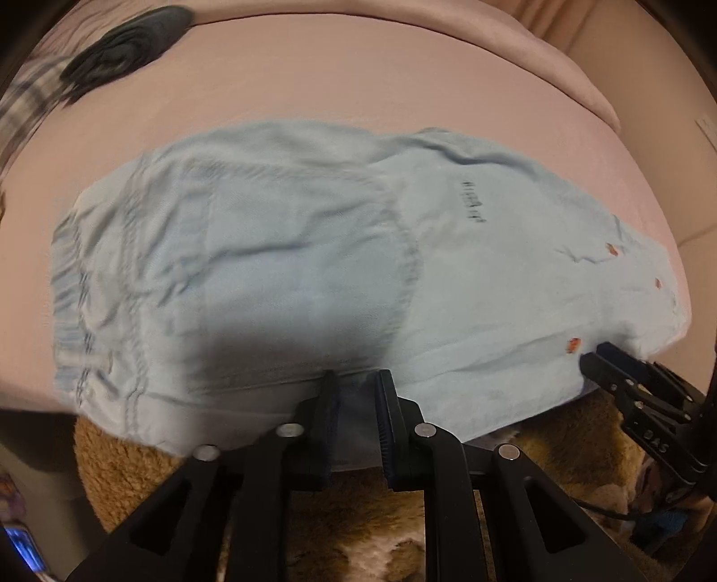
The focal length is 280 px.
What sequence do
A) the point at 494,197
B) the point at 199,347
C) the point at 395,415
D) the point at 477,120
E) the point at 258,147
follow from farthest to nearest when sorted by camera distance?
the point at 477,120 → the point at 494,197 → the point at 258,147 → the point at 199,347 → the point at 395,415

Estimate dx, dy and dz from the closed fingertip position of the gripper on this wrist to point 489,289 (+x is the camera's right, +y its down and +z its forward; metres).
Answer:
(0.070, -0.042, 0.002)

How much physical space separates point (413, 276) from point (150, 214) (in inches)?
5.38

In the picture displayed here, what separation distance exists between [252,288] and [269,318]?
1.5 centimetres

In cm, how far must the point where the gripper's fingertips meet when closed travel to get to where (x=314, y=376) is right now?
2.6

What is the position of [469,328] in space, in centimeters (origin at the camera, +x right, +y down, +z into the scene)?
(5.5, 1.2, 12.6)

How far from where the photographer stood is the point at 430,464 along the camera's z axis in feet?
0.204

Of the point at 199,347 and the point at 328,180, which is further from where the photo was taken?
the point at 328,180

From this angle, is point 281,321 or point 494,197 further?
point 494,197

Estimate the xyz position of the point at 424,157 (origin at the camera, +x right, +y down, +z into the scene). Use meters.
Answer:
(0.043, -0.091, 0.150)

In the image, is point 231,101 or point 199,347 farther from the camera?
point 231,101

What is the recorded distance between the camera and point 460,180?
0.147 metres

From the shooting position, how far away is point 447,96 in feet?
0.666

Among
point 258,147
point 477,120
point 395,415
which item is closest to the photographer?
point 395,415

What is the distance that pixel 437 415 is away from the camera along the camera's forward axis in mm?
112

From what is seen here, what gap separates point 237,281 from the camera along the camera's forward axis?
110 millimetres

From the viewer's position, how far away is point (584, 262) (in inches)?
6.20

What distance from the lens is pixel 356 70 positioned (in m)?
0.194

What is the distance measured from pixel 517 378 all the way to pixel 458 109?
0.766 ft

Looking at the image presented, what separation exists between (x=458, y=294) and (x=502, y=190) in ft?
0.291

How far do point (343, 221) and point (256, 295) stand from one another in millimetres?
52

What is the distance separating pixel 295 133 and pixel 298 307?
10.0 centimetres

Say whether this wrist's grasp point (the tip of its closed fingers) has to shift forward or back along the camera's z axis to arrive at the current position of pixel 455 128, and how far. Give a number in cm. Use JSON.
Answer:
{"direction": "forward", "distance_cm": 5.2}

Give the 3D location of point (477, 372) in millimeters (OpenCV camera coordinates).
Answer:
(59, 33, 120)

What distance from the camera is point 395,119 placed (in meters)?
0.170

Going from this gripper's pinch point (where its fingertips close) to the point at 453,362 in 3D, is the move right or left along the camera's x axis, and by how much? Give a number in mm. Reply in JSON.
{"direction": "right", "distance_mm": 46}

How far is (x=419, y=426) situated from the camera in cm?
7.4
